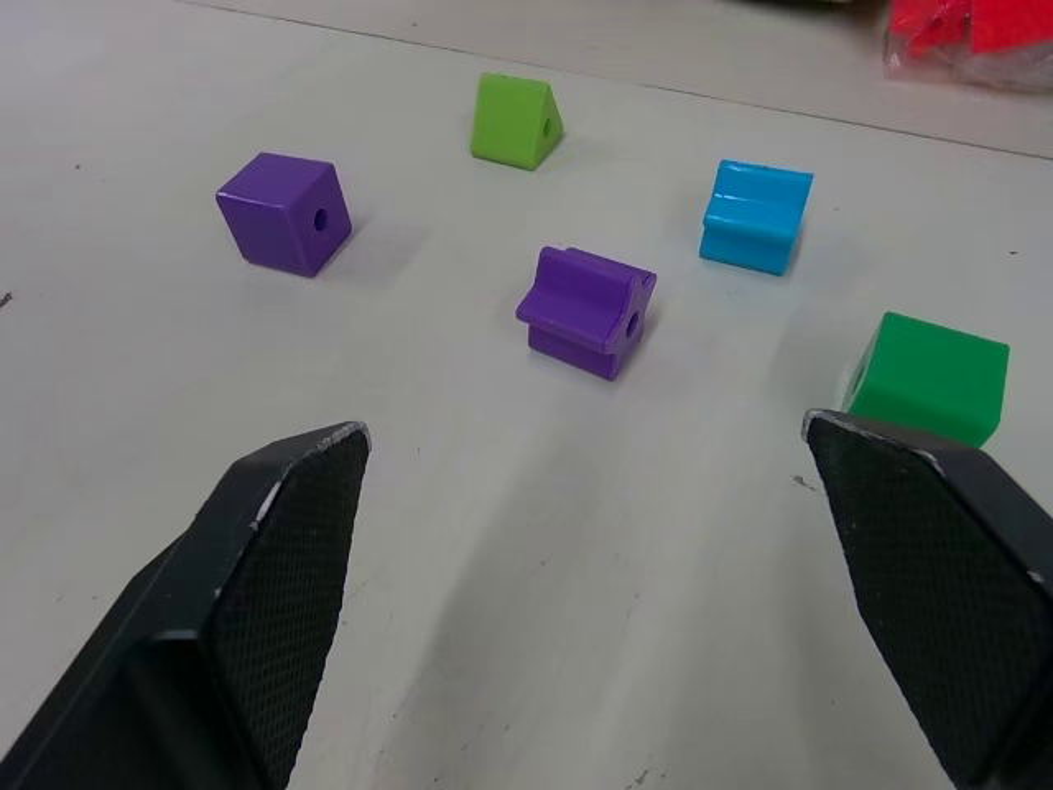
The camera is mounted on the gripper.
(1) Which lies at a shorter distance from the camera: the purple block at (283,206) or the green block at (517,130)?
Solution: The purple block, it seems.
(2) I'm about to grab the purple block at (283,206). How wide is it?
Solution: Looks like 4.4 centimeters.
